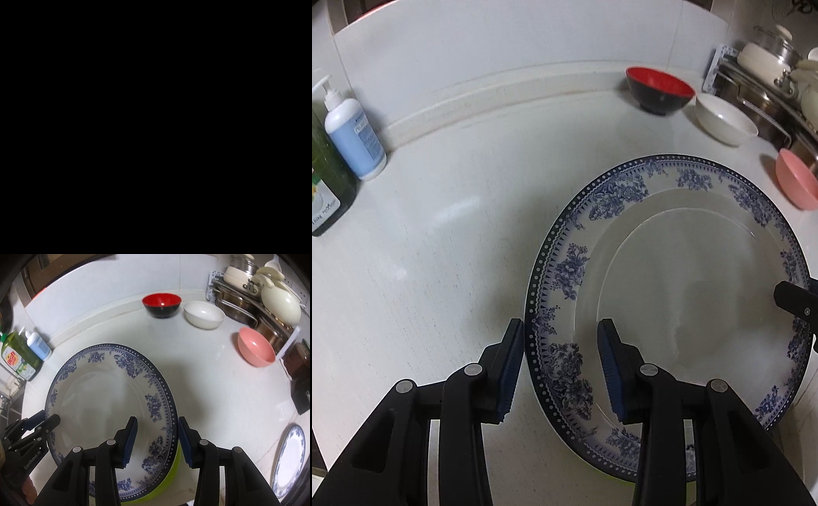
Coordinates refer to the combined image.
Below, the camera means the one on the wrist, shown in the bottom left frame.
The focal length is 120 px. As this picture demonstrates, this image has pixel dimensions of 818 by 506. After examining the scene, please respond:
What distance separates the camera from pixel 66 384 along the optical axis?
0.15 metres

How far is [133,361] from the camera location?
0.477 feet

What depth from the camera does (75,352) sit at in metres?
0.28

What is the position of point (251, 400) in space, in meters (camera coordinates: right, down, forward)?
(0.198, 0.028, 0.189)

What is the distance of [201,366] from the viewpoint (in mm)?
232

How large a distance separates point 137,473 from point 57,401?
159mm

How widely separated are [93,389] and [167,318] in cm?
29.3

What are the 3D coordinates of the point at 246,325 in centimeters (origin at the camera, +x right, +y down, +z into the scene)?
(34.0, -23.2, 30.9)

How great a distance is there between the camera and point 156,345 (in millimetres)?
265

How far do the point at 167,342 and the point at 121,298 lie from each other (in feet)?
0.79

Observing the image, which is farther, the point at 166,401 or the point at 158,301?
the point at 158,301

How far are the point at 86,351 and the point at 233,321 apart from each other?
453 millimetres

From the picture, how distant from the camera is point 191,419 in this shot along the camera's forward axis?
0.611ft

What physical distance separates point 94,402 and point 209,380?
0.671 ft

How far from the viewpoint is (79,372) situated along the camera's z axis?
0.15m

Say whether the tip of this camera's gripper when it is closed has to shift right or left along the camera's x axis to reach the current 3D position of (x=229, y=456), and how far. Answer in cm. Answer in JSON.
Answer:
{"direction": "right", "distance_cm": 5.2}

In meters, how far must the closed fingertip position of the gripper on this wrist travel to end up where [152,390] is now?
0.03

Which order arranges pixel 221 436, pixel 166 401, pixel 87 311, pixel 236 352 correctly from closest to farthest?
pixel 166 401
pixel 221 436
pixel 236 352
pixel 87 311

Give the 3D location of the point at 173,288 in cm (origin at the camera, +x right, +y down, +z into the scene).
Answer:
(6.3, -35.9, 32.7)

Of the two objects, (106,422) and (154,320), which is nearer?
(106,422)

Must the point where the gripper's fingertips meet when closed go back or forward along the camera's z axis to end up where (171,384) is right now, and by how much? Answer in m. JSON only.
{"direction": "forward", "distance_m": 0.088}

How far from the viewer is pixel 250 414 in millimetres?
177

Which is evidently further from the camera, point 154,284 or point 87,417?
point 154,284

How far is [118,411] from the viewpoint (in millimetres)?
145

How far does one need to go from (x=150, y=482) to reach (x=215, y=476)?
66 mm

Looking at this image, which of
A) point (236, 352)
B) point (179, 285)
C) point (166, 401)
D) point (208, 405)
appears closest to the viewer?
point (166, 401)

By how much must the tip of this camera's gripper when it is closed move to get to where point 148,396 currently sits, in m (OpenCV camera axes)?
(-0.010, -0.026, 0.001)
